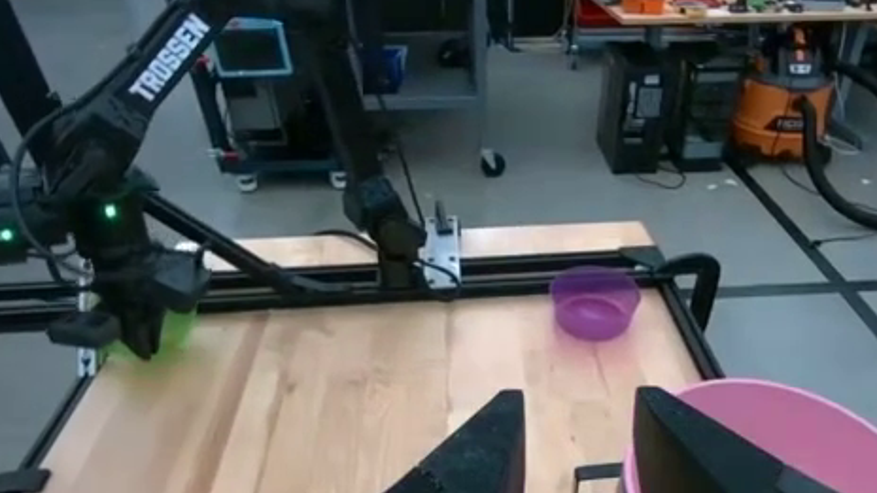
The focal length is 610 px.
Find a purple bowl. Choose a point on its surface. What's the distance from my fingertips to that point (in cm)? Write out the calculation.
Where the fingertips would meet: at (575, 413), depth ≈ 10.9 cm
Purple bowl: at (596, 293), depth ≈ 83.7 cm
Forward = object depth - fingertip depth = 83.7 - 10.9 = 72.8 cm
Right of the fingertips ≈ 9.9 cm
Down from the fingertips ≈ -3.9 cm
Distance = √(forward² + right² + down²) = √(72.8² + 9.9² + (-3.9)²) = 73.6 cm
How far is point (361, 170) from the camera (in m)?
0.727
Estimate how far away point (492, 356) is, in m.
0.759
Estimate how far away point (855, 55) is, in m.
3.166
